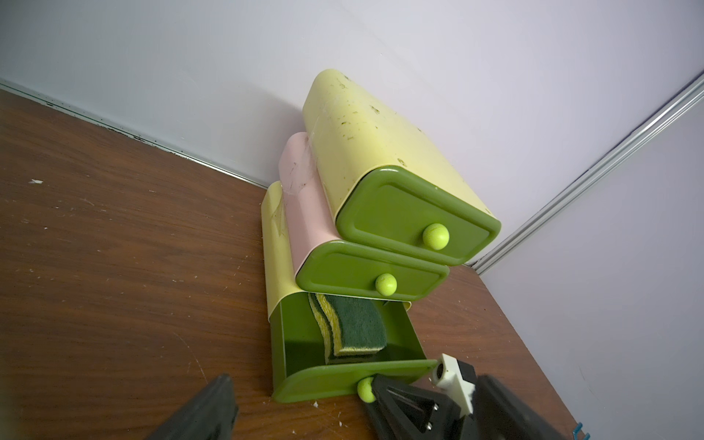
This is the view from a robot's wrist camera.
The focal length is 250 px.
more distant of the point at (315, 394) / the point at (387, 309): the point at (387, 309)
farther item, the point at (388, 266) vs the point at (214, 245): the point at (214, 245)
measured distance the point at (426, 79) to the point at (490, 85): 13 centimetres
viewer distance to the point at (490, 85): 46 centimetres
